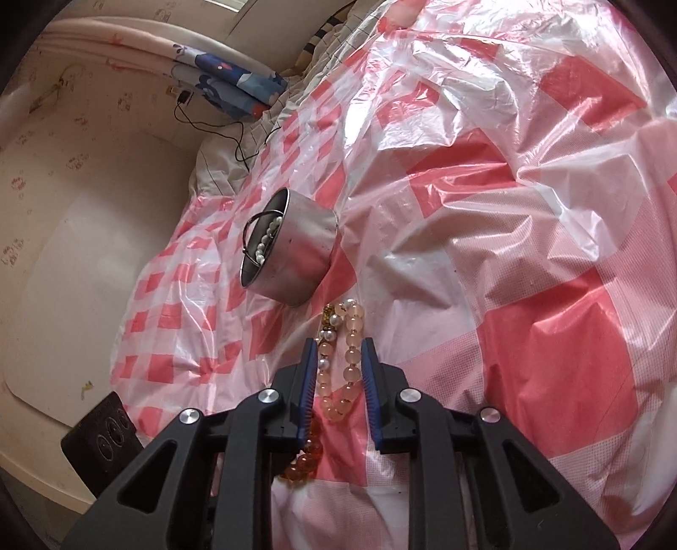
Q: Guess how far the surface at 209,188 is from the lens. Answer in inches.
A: 29 in
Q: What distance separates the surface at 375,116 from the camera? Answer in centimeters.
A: 20 cm
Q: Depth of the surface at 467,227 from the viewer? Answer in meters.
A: 0.10 m
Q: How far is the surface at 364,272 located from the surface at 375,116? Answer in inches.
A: 6 in
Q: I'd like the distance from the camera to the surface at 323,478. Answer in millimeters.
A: 112 mm
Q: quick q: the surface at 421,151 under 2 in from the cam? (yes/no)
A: No
